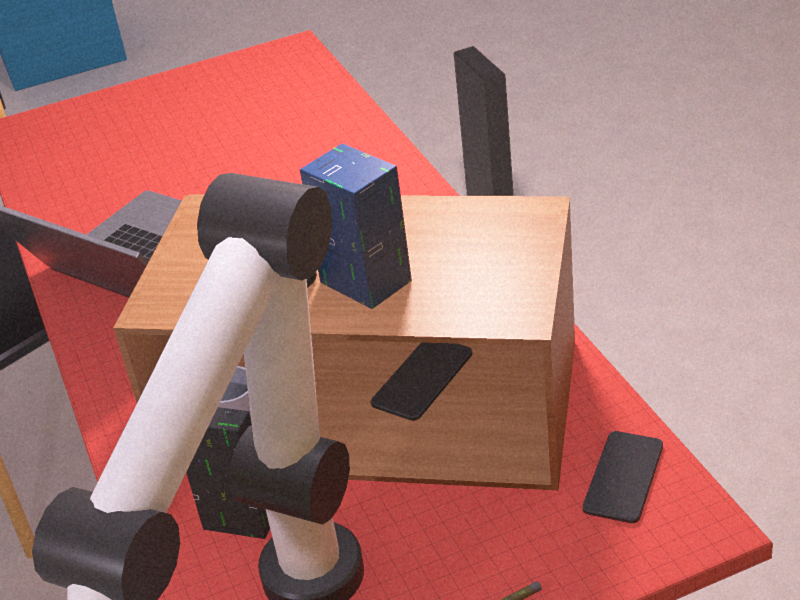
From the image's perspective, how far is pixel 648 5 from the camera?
4.123 metres

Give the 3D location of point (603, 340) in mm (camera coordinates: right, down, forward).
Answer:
(443, 88, 2869)

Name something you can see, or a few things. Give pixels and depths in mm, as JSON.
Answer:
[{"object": "phone", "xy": [623, 477], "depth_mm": 1597}]

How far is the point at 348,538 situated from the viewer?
1531 mm

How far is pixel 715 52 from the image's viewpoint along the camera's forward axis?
3836 mm

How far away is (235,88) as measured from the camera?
99.33 inches

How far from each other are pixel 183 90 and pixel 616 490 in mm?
1334

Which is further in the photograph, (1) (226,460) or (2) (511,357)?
(2) (511,357)

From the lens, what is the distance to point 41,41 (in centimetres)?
407.6

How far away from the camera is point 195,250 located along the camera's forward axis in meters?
1.675

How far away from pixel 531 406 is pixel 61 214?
0.950m

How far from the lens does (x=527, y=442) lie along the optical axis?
166.1 centimetres

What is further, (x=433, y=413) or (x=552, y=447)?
(x=433, y=413)

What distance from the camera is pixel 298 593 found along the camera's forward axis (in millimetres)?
1474

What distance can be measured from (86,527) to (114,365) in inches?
28.60

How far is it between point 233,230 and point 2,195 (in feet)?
3.890

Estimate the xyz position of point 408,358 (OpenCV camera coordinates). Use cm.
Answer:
(1.2, 8.0, 180.4)

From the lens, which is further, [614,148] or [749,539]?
[614,148]
